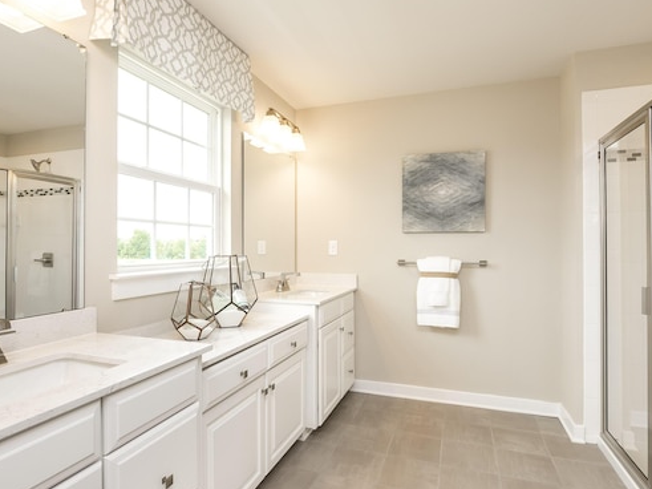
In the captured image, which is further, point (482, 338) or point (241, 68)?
point (482, 338)

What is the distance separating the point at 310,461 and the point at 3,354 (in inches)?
63.6

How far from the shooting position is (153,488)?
1106 millimetres

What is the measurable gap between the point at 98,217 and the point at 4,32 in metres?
0.67

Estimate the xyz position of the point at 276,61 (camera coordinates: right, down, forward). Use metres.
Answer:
(-0.33, -1.21, 2.61)

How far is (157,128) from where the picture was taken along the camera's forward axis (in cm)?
203

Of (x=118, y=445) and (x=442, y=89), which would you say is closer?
(x=118, y=445)

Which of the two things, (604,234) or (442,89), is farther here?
(442,89)

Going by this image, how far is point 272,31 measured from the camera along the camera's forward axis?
7.33ft

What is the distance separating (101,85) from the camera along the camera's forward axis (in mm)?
1564

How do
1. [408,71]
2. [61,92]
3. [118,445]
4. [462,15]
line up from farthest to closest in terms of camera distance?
1. [408,71]
2. [462,15]
3. [61,92]
4. [118,445]

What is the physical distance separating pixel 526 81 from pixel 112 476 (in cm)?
331

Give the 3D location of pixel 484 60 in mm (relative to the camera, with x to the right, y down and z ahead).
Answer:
(1035, -1211, 2638)

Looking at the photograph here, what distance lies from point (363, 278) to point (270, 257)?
0.83 meters

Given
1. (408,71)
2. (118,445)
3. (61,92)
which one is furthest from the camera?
(408,71)

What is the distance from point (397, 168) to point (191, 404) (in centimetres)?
246

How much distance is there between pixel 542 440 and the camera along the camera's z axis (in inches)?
99.0

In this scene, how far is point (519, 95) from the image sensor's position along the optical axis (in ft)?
9.68

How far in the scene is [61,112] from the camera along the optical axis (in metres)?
1.42

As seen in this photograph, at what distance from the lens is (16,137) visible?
4.15 ft

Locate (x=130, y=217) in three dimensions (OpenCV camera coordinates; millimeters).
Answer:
(-933, -130, 1842)

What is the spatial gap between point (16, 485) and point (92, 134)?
1.23m

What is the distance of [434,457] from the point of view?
2.27 m
